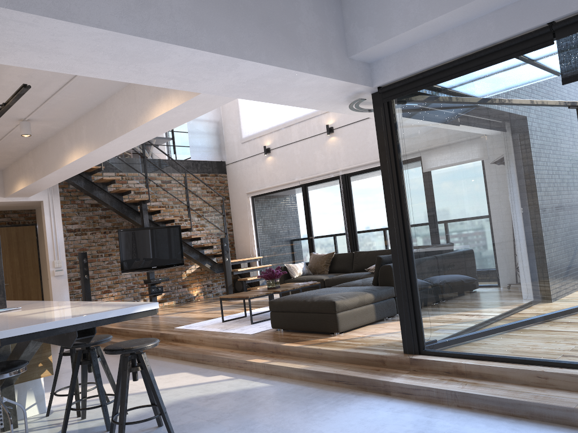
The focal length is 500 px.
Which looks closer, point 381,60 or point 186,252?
point 381,60

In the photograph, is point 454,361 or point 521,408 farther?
point 454,361

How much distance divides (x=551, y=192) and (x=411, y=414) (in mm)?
1627

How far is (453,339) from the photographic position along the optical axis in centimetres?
361

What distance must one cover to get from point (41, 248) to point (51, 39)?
8.55m

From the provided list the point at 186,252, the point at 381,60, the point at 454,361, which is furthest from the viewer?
the point at 186,252

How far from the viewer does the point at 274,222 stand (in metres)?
10.3

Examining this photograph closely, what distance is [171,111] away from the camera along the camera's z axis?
173 inches

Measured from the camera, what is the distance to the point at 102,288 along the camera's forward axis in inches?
356

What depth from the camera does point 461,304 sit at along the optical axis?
355cm

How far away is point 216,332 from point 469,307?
3314 mm

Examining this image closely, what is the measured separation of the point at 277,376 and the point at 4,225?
7.65 m

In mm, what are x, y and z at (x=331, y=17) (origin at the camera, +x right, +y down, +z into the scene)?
(296, -1461, 3528)

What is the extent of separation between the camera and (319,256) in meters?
8.49

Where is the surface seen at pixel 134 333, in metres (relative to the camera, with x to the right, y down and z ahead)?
(-2.16, 1.52, 6.97)

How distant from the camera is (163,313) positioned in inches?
341

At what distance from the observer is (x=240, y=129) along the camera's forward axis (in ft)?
35.4

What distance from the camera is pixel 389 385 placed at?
354cm

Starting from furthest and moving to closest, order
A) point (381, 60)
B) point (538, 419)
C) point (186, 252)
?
point (186, 252) → point (381, 60) → point (538, 419)

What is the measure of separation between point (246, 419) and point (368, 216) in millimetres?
5639

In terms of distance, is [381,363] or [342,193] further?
[342,193]

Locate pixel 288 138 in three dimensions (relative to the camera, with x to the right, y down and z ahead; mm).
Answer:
(-6, -1675, 9763)

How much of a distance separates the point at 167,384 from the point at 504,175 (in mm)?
3360
